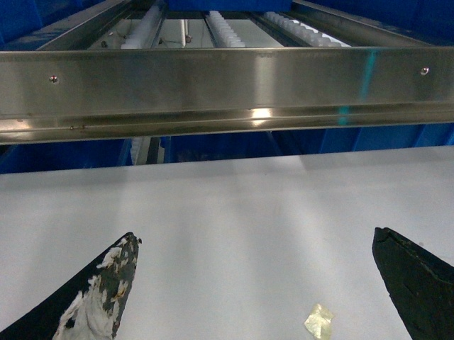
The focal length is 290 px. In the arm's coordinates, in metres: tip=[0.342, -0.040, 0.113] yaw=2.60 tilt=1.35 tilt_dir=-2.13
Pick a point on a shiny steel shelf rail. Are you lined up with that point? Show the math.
Shiny steel shelf rail: at (81, 95)
Where the gripper would land if lowered straight down: below the picture
Gap right in the picture ~ -0.163 m
Gap up in the picture ~ 0.222 m
Picture right, in the arm's axes = (cos(yaw), sin(yaw)) = (cos(2.60), sin(2.60)) = (-0.857, 0.516)
Picture up, in the arm's axes = (-sin(yaw), cos(yaw)) = (-0.516, -0.857)
Move = gap right * picture right + gap up * picture up = -0.163 * (-0.857, 0.516) + 0.222 * (-0.516, -0.857) = (0.025, -0.274) m
Target = tip + move = (0.342, -0.040) + (0.025, -0.274) = (0.367, -0.314) m
Distance to move = sqrt(0.025**2 + (-0.274)**2) = 0.275 m
Lined up (within 0.02 m)? 0.275 >= 0.02, so no
